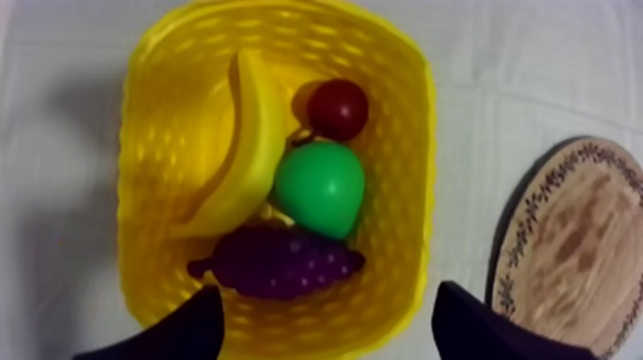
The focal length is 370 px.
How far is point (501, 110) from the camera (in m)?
0.344
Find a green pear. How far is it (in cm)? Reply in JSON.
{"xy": [321, 187], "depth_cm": 26.2}
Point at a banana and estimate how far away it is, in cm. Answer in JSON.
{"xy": [244, 144], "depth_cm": 28.9}
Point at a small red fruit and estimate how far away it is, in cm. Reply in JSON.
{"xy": [337, 108], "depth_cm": 28.0}
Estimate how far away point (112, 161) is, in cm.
30.1
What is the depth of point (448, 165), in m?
0.338
